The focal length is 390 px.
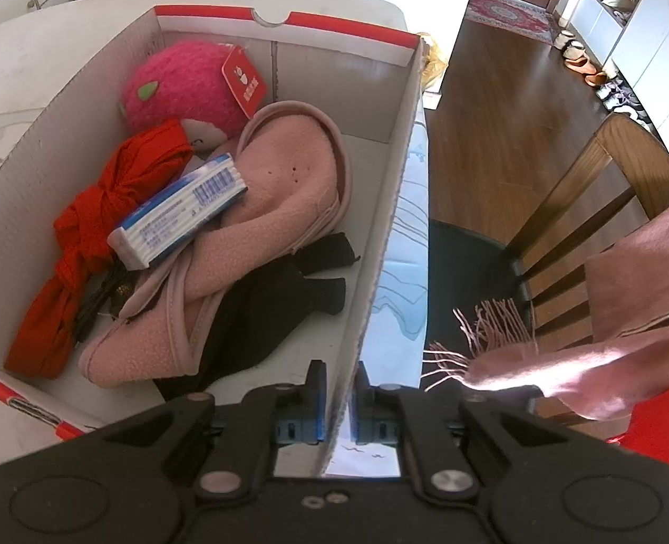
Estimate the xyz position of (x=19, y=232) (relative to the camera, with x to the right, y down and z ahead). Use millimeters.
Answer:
(-189, -24, 179)

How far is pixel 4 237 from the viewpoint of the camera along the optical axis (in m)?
0.166

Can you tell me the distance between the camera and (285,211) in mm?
212

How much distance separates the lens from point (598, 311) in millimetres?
428

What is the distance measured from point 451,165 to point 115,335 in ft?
4.323

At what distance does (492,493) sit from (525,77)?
2180mm

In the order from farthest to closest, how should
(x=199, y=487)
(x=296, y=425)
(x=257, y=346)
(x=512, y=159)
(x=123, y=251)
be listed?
(x=512, y=159) → (x=257, y=346) → (x=123, y=251) → (x=296, y=425) → (x=199, y=487)

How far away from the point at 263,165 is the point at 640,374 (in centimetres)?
41.6

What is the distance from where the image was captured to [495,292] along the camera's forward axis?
633 millimetres

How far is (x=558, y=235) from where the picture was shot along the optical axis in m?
1.144

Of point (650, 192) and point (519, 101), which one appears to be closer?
point (650, 192)

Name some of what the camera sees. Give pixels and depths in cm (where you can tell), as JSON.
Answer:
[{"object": "red cloth", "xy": [82, 244], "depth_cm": 20.0}, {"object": "pink plush toy", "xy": [177, 85], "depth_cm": 21.7}, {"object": "table", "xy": [3, 70]}, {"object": "black cloth", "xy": [268, 317], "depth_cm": 22.5}, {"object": "wooden chair", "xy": [604, 201]}, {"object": "pink scarf", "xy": [663, 286], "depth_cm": 31.9}]

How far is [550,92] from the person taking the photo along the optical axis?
5.452ft

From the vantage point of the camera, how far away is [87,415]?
0.627 feet

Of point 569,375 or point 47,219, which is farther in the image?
point 569,375

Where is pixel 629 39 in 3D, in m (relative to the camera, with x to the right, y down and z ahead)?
(1.681, -1.342, 1.458)

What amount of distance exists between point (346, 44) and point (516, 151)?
1.400 metres

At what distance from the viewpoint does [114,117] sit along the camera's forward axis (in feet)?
0.795
